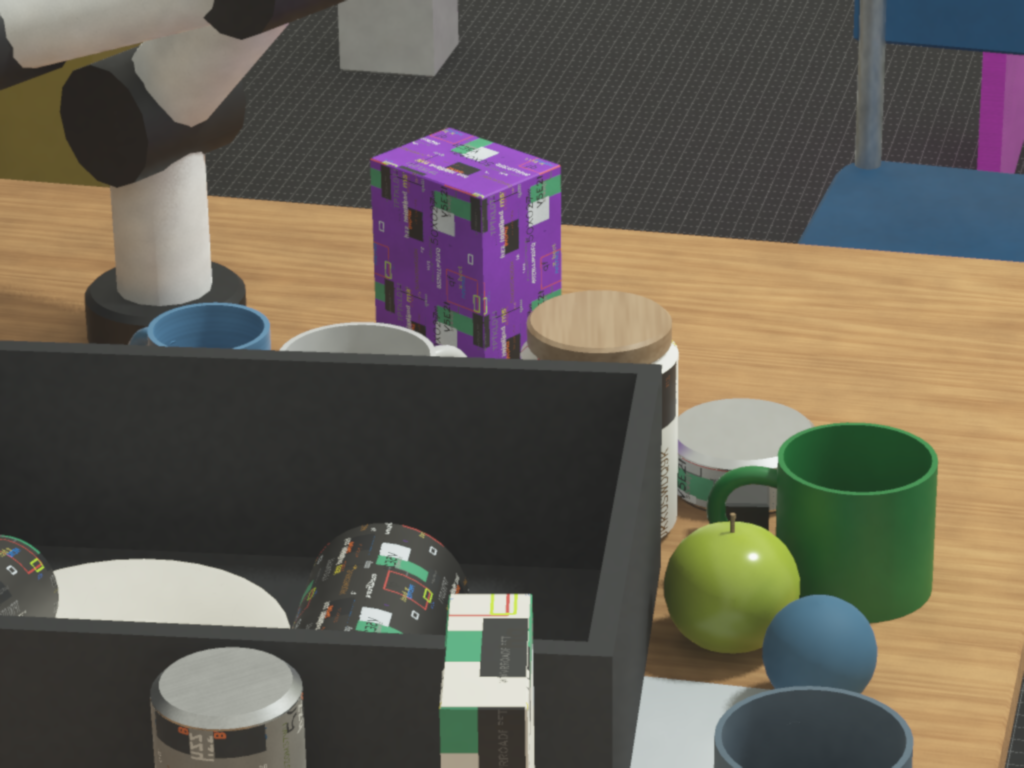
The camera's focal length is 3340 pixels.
The mug seen at column 852, row 529 and the spot at column 814, row 687: which one is nearer to the camera? -> the spot at column 814, row 687
How much distance separates the camera from the spot at column 8, row 502? -> 5.9 ft
Which is nearest the camera out of the spot at column 856, row 51 and the ball seen at column 820, row 645? -> the ball seen at column 820, row 645
Who's farther from the camera here, the spot at column 998, row 320 or the spot at column 505, row 100? -> the spot at column 505, row 100
What's the depth of the spot at column 553, row 765 in this frame? -> 4.9 ft
